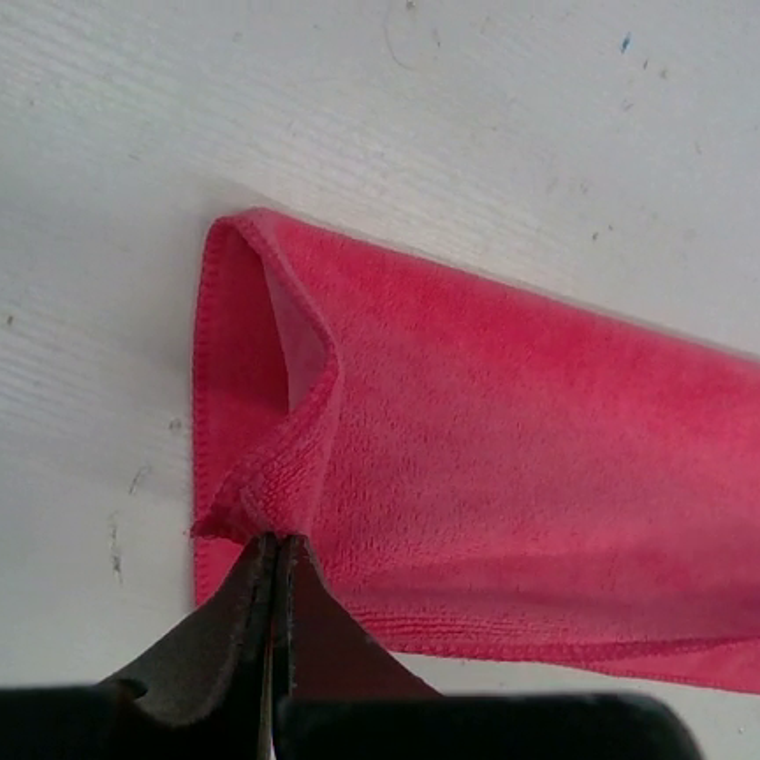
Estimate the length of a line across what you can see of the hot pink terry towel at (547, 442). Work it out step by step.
Real size ≈ 14.6 cm
Opposite edges: (492, 659), (582, 309)
Size in pixels = sqrt((582 - 492)^2 + (659 - 309)^2) = 361 px
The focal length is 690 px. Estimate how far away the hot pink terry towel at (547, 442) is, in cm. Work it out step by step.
Distance = focal length * real size / size in pixels = 690 * 14.6 / 361 = 27.9 cm
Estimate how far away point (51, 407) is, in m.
0.22
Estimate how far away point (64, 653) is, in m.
0.25
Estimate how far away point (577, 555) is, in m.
0.28
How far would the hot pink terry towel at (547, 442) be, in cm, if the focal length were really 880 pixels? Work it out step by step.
Distance = focal length * real size / size in pixels = 880 * 14.6 / 361 = 35.6 cm
